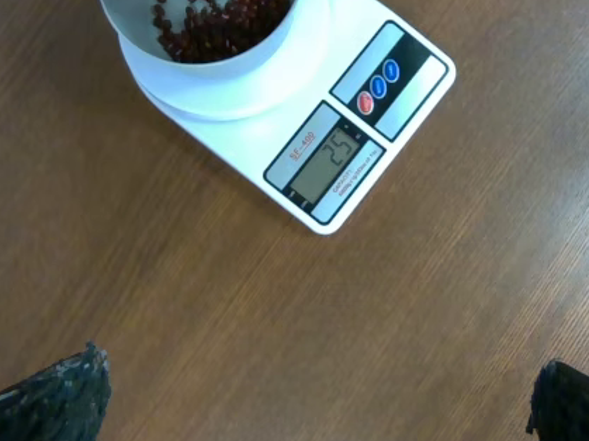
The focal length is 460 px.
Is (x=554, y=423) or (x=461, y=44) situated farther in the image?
(x=461, y=44)

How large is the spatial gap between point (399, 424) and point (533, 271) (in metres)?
0.139

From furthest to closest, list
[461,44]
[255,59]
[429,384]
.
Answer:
1. [461,44]
2. [429,384]
3. [255,59]

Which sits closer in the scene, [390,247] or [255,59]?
[255,59]

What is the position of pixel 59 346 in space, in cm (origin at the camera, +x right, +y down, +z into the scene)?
(-16.8, 9.0, 33.8)

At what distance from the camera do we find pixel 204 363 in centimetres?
32.4

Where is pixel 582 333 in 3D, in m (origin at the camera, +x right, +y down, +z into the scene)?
(0.197, 0.077, 0.295)

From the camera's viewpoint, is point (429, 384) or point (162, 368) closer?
point (429, 384)

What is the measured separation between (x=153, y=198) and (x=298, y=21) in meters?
0.162

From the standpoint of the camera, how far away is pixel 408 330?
30.9 centimetres

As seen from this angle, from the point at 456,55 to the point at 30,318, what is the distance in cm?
36.5

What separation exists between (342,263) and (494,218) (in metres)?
0.111

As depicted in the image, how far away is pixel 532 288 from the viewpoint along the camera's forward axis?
0.302m

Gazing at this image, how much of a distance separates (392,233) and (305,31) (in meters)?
0.149

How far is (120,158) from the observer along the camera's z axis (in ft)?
1.148

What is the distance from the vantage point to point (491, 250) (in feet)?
1.012

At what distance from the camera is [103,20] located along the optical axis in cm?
36.5

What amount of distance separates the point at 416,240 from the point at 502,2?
19.0 centimetres

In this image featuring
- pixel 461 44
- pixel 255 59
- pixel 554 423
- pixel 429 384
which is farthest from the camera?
pixel 461 44

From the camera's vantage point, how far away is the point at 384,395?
306 millimetres

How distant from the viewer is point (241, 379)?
32.0 centimetres

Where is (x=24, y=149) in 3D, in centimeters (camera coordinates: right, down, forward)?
(-20.4, -5.4, 36.0)

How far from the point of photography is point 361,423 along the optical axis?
0.306 metres
